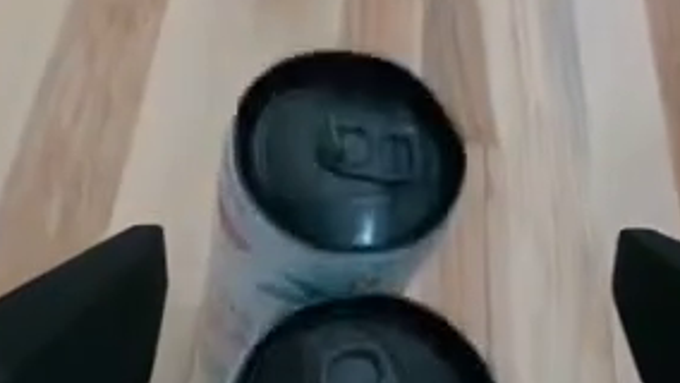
**How far away from the viewer does the spot at <276, 298> sit?
A) 317 mm B) 529 mm C) 189 mm**
C

**Camera distance of the spot at <319, 219>?
A) 1215 mm B) 631 mm C) 328 mm D) 170 mm**
D

**I'm trying to figure out if the spot at <515, 75> or the spot at <271, 343> is closer to the camera. Which?
A) the spot at <515, 75> B) the spot at <271, 343>**
B

**the camera and the spot at <266, 77> less than 300 mm apart?
A) Yes B) No**
A

**Report the point-to-point distance between the spot at <515, 75> and the spot at <271, 343>.
A) 113 mm B) 284 mm C) 179 mm D) 452 mm**
B

